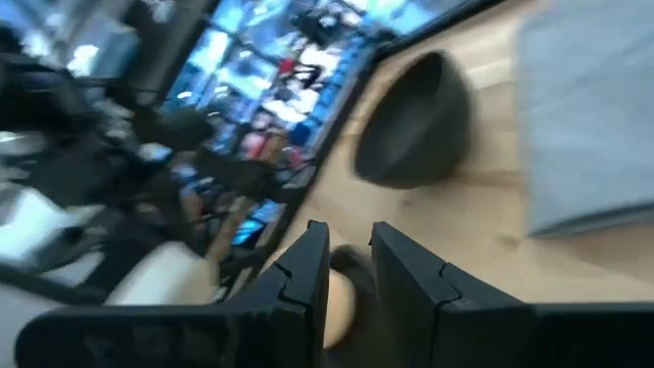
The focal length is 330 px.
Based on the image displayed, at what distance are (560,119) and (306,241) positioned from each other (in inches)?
9.32

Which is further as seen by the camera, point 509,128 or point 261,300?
point 509,128

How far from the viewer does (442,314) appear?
6.0cm

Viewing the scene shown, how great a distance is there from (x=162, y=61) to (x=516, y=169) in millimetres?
4373

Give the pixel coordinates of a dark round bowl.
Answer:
[415,122]

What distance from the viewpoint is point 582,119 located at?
0.222 metres

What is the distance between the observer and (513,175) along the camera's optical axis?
262 mm

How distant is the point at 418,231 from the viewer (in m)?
0.331

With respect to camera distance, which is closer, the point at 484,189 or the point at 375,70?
the point at 484,189

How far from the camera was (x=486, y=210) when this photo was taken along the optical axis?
26.7cm

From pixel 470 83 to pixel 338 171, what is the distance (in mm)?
292

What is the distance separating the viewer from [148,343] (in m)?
0.034

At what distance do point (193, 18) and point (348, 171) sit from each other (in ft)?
13.489

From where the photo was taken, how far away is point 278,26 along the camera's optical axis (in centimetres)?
407.2

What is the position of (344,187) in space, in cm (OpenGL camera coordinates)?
(3.3, -1.0, -55.6)

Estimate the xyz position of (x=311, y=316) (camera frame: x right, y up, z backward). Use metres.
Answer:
(-0.003, -0.024, -0.059)

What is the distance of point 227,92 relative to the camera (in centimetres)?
407.7

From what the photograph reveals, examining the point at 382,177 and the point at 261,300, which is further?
the point at 382,177
